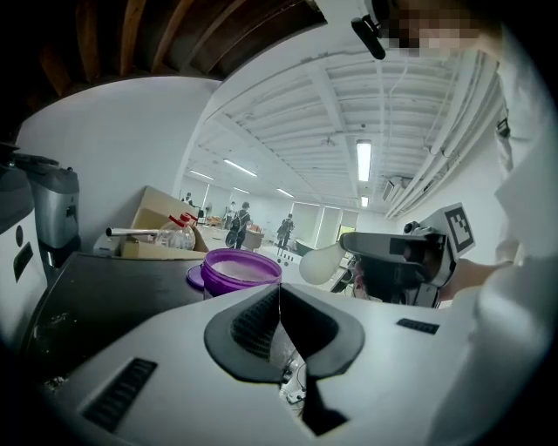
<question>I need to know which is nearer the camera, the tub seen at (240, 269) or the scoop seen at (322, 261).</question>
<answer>scoop</answer>
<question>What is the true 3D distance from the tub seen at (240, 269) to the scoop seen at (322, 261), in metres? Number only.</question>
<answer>0.228</answer>
